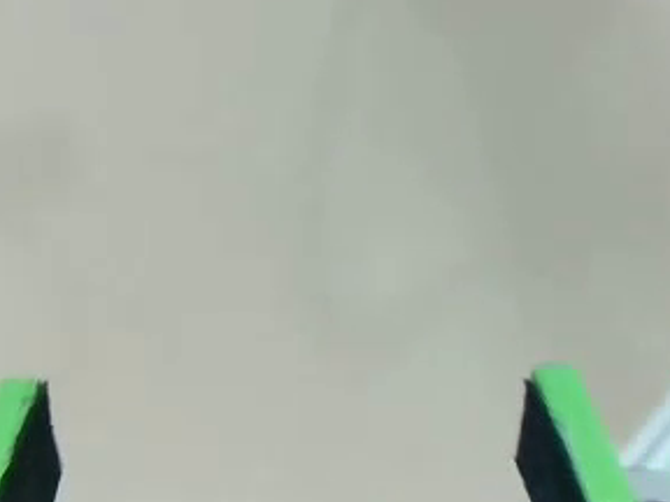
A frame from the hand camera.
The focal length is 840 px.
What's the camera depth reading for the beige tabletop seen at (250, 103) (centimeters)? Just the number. 43.1
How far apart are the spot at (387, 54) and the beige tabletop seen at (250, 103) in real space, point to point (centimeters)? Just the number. 8.7
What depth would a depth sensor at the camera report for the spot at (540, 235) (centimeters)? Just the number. 49.1
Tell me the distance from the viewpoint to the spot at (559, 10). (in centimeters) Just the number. 51.4
